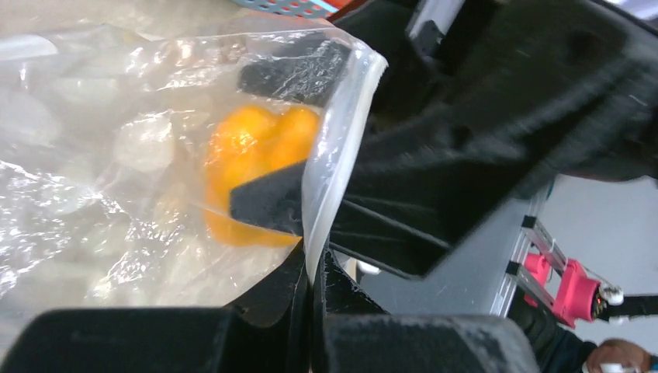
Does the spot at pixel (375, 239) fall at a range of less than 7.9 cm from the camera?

Nope.

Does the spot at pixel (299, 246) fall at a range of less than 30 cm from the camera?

Yep.

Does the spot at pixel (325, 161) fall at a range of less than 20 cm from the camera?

Yep.

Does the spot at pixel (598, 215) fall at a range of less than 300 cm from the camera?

Yep.

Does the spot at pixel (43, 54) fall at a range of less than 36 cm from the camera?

Yep.

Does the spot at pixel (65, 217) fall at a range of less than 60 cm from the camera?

Yep.

